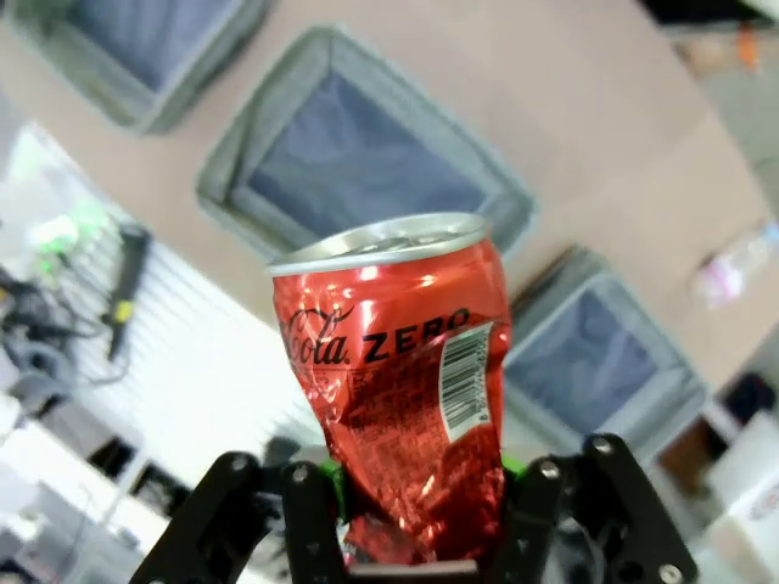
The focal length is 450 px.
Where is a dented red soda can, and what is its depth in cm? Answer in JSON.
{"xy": [393, 307], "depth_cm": 9.2}
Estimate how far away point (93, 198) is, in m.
0.603
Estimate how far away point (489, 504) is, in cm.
10.7
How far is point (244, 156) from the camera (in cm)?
43.5
